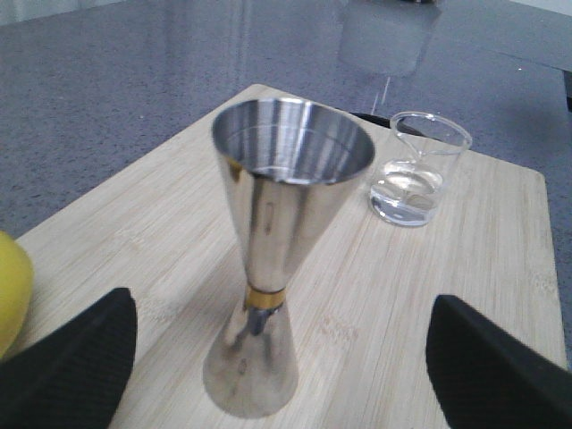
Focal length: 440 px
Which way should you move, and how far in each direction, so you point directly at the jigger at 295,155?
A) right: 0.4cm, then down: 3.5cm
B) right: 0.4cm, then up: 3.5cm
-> B
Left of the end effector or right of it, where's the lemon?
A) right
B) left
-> B
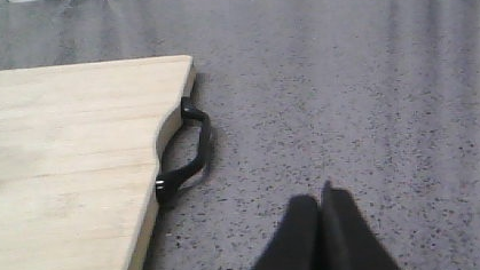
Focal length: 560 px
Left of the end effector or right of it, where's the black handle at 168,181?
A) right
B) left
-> B
